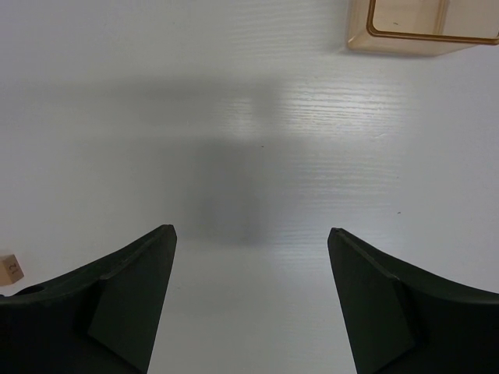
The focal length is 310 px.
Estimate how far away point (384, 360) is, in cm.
8.5
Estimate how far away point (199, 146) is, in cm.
25.7
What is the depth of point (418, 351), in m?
0.068
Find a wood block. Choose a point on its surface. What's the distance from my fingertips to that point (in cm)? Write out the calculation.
Where the fingertips would meet: pixel (249, 235), depth ~ 14.9 cm
Wood block: pixel (11, 273), depth ~ 28.5 cm
Forward = object depth - fingertip depth = 28.5 - 14.9 = 13.6 cm
Right of the fingertips ~ -22.7 cm
Down from the fingertips ~ 5.6 cm
Distance = sqrt(forward**2 + right**2 + down**2) = sqrt(13.6**2 + (-22.7)**2 + 5.6**2) = 27.0 cm
